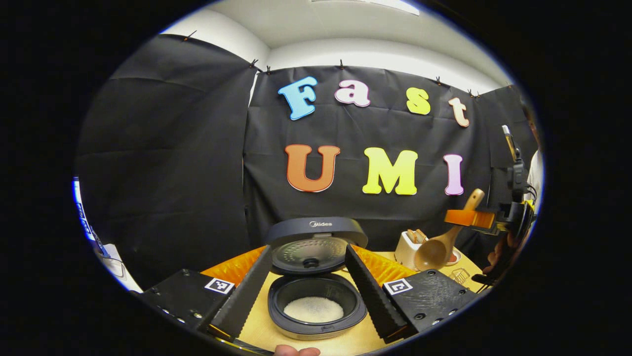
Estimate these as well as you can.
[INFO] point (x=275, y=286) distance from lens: 30 cm.
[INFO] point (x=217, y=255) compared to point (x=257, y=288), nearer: Point (x=257, y=288).
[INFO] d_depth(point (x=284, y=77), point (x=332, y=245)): 55 cm.
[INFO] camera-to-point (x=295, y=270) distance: 33 cm.
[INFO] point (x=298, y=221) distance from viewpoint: 25 cm.
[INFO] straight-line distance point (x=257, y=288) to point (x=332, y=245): 25 cm.
